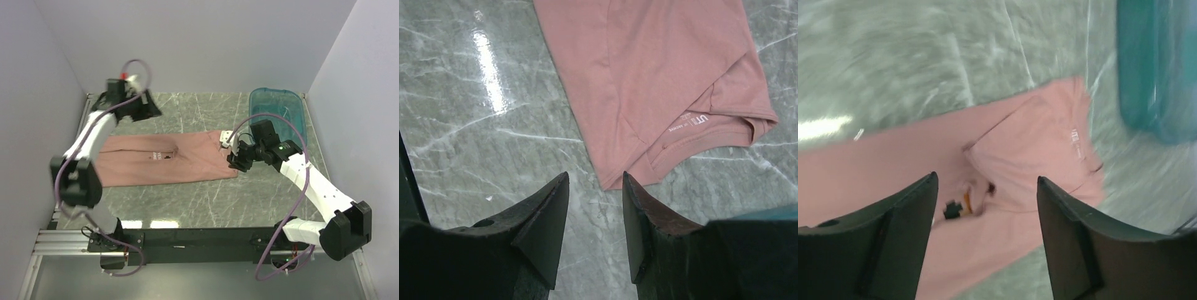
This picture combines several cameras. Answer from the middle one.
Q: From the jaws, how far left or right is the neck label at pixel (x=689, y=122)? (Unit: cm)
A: Roughly 11.4 cm to the right.
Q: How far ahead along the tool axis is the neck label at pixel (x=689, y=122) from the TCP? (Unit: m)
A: 0.145 m ahead.
